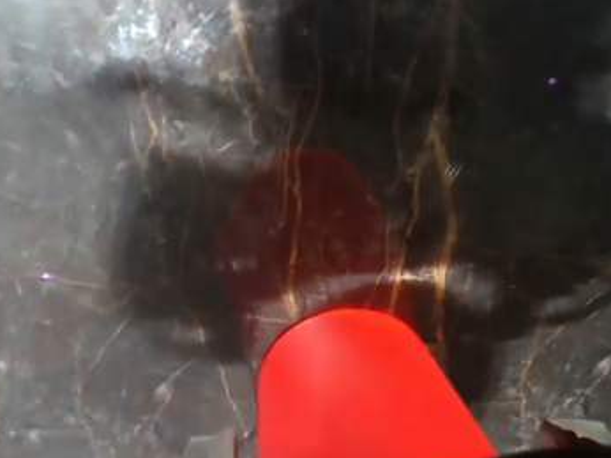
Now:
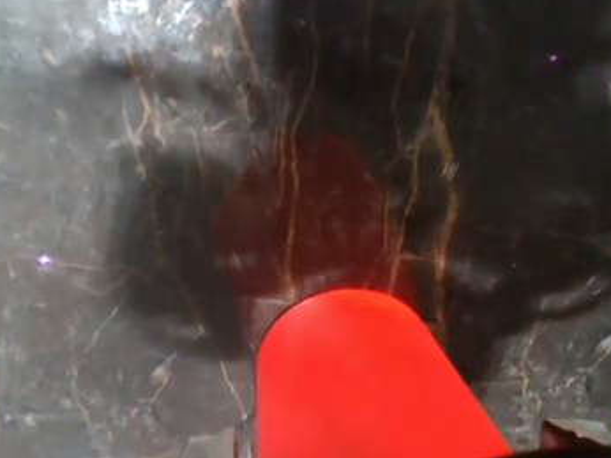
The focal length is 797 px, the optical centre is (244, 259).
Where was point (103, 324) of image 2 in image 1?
[107, 341]
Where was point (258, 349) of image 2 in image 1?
[260, 367]
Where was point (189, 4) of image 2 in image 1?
[197, 30]
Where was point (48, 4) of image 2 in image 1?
[60, 29]
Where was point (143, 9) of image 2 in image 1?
[153, 35]
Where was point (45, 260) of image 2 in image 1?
[50, 278]
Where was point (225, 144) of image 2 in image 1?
[230, 165]
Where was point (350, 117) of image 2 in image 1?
[353, 141]
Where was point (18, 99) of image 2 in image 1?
[29, 121]
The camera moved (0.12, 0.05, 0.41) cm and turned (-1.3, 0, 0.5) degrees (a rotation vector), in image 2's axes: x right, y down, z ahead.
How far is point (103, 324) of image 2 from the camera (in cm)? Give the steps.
Match in image 1: (107, 341)
Lens distortion: small
With the camera's turn undone = (107, 341) rotated by (1.3, 0, -0.5) degrees = (108, 324)
Shift in x = 108 - 103 = 5 px, too small to triangulate
Estimated depth ≈ 24.2 cm
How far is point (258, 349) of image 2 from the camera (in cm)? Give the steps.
Match in image 1: (260, 367)
Lens distortion: small
With the camera's turn undone = (260, 367) rotated by (1.3, 0, -0.5) degrees = (261, 348)
Shift in x = 261 - 258 = 3 px, too small to triangulate
Estimated depth ≈ 25.1 cm
